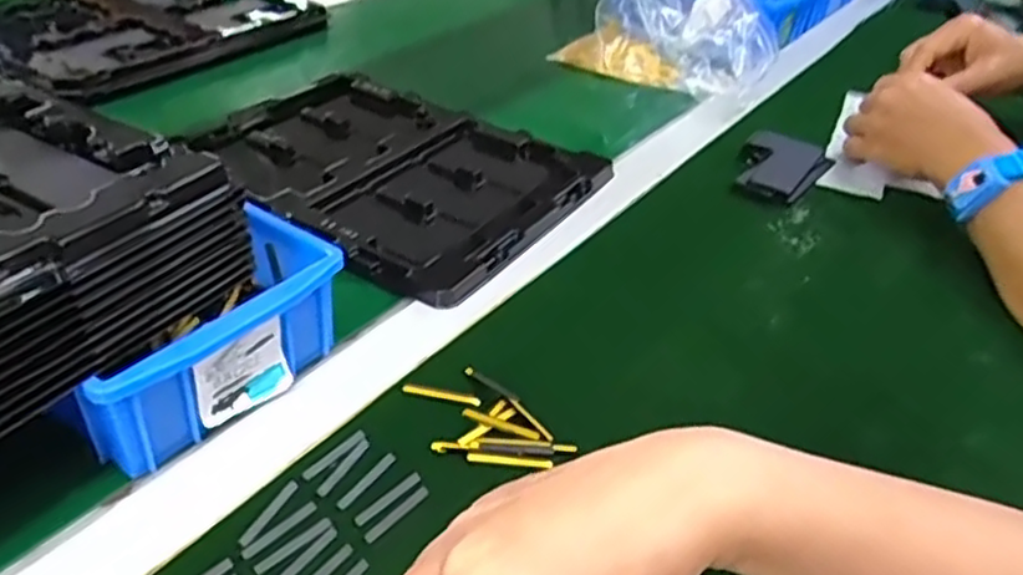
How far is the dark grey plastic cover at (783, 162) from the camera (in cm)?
64.1
